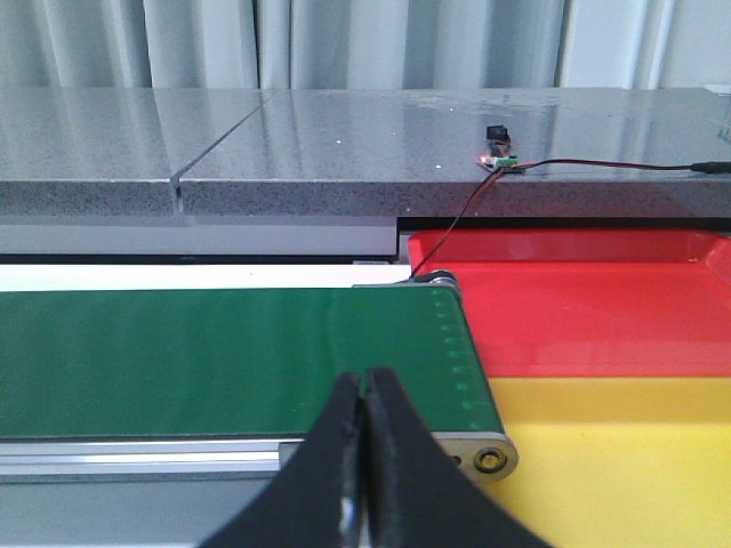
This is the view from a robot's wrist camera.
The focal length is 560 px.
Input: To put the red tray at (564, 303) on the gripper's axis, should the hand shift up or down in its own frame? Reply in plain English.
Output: It's down in the gripper's frame.
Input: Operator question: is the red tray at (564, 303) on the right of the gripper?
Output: Yes
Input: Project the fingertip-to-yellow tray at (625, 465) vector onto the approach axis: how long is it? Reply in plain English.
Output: 18 centimeters in the pointing direction.
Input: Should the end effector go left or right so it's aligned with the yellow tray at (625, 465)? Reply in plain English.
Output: Right, I think.
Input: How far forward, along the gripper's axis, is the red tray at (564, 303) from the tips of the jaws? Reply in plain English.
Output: I'd say 38 centimeters.
